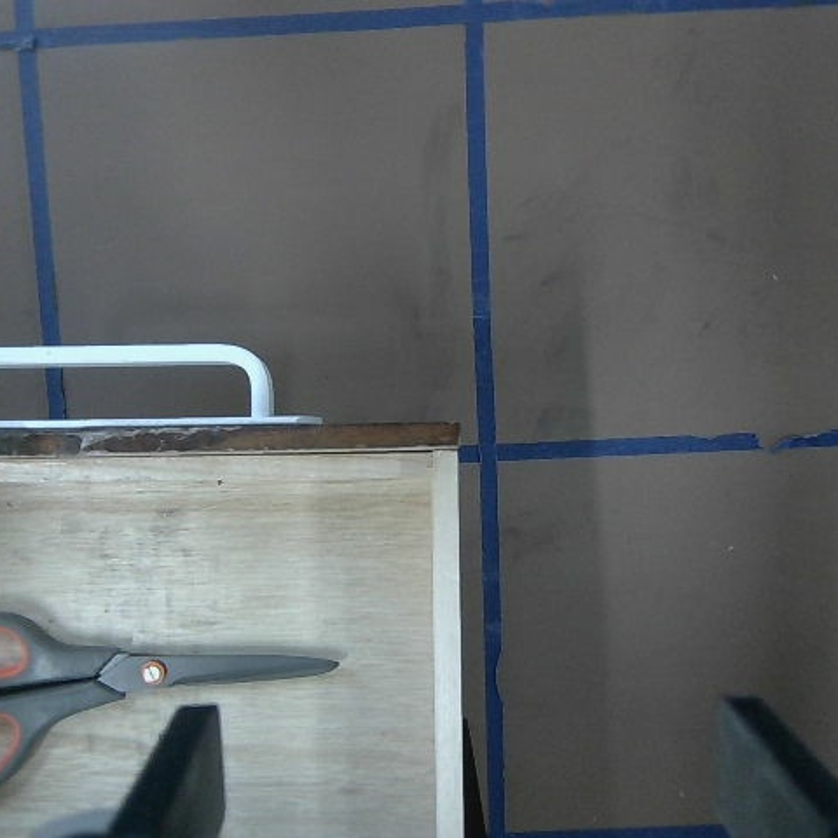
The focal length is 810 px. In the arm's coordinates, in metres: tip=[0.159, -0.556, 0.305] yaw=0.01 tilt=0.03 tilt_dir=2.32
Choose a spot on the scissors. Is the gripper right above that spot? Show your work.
Scissors: at (16, 680)
Where the gripper would land: (442, 533)
Error right in the image ≈ -0.188 m
Error up in the image ≈ -0.066 m
Image right, in the arm's axes = (cos(yaw), sin(yaw)) = (cos(0.01), sin(0.01)) = (1.000, 0.010)
Image up, in the arm's axes = (-sin(yaw), cos(yaw)) = (-0.010, 1.000)
Move = error right * image right + error up * image up = -0.188 * (1.000, 0.010) + (-0.066) * (-0.010, 1.000) = (-0.187, -0.068) m
Goal = tip + move = (0.159, -0.556) + (-0.187, -0.068) = (-0.028, -0.624) m
Distance to move = sqrt((-0.187)^2 + (-0.068)^2) = 0.199 m
Lined up (within 0.02 m)? 0.199 >= 0.02, so no
